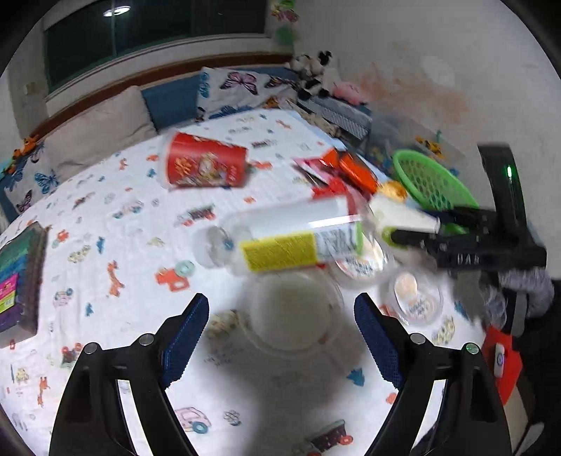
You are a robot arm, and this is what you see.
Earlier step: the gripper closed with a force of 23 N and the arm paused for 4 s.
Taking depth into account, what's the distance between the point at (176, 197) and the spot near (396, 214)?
about 28.7 cm
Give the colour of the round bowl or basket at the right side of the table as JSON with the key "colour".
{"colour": "green"}
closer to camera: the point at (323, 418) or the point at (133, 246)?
the point at (323, 418)
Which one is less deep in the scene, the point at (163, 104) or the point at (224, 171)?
the point at (224, 171)
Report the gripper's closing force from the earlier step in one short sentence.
The gripper closed with a force of 23 N.
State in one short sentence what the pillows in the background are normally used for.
They are used for resting or supporting the head or back.
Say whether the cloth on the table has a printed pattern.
Yes, it is patterned.
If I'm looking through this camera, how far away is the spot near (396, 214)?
about 20.9 cm
